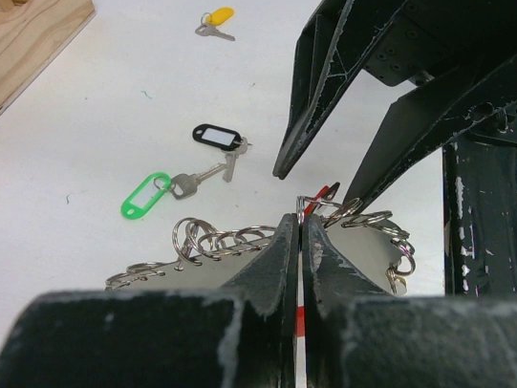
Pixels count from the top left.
Suppose the image is a map with north at the top. Is the black-tagged key seen at (217, 136) north of the green-tagged key seen at (148, 195)?
yes
If this were one lens of a stereo pair, which would show the larger disparity between left and right images: the yellow-tagged key seen at (220, 16) or the green-tagged key seen at (148, 195)?
the green-tagged key
If a portrait-mode effect kept the foreground crisp and blurred the background, which of the yellow-tagged key seen at (220, 16) or the green-tagged key seen at (148, 195) would end up blurrier?
the yellow-tagged key
